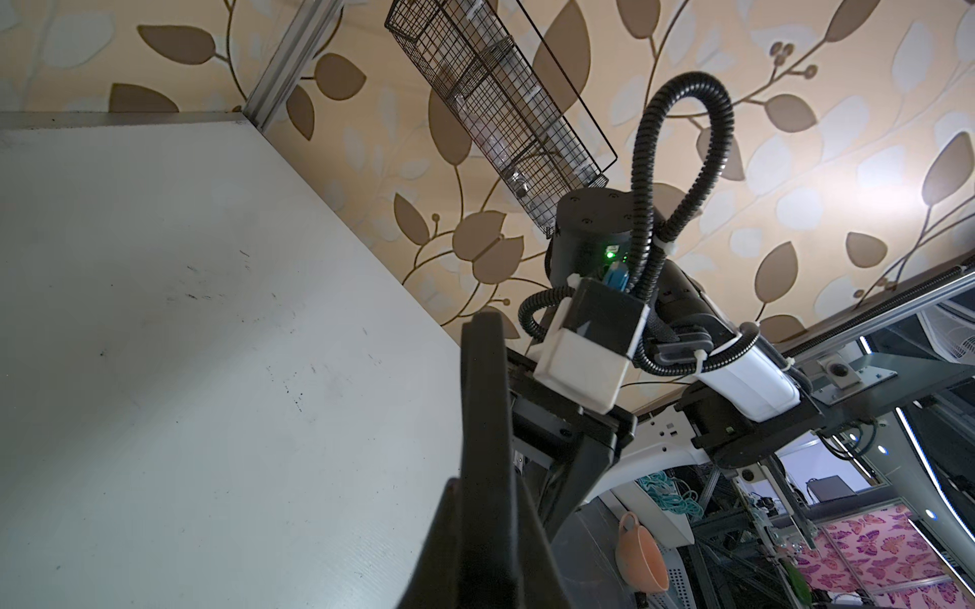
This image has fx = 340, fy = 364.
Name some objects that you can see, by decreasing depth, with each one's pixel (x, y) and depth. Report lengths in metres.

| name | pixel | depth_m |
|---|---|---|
| white box | [670, 529] | 0.899 |
| orange plastic bucket | [640, 563] | 0.732 |
| black wire basket | [466, 54] | 0.542 |

